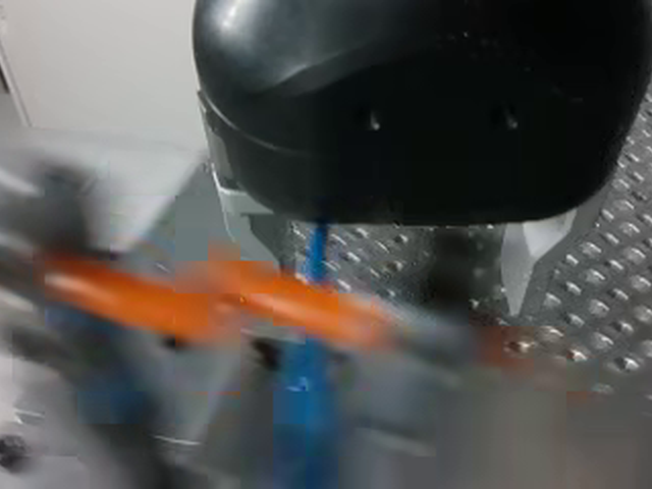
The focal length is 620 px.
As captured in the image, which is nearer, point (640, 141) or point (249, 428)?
point (249, 428)

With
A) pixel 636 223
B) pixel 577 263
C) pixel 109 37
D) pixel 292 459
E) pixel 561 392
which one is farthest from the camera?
pixel 109 37

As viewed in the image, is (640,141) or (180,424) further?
(640,141)

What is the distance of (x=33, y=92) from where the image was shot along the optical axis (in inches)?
65.39

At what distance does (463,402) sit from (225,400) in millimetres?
87

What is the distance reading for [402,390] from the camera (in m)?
0.230

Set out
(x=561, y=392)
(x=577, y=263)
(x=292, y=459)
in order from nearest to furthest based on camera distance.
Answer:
1. (x=292, y=459)
2. (x=561, y=392)
3. (x=577, y=263)

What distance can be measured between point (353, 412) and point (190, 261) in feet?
0.370

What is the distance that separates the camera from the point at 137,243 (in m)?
0.301

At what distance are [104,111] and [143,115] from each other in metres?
0.106

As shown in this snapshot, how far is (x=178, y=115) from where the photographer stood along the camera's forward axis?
159.5 cm

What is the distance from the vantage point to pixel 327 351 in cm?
24.3

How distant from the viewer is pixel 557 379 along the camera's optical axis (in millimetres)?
232

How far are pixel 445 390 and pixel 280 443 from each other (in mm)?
65

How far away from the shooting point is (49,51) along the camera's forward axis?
1564 mm

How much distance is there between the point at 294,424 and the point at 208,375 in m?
0.042

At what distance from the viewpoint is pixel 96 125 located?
167.7cm

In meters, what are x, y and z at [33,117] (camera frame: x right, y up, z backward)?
(-0.783, 0.341, -1.712)

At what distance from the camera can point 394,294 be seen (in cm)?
27.0

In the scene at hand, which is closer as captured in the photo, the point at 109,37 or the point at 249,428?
the point at 249,428

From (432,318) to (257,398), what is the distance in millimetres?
81

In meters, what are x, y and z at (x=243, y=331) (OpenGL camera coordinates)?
(-0.034, -0.036, -0.255)

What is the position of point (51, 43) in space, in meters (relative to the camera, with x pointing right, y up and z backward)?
(-0.663, 0.486, -1.547)
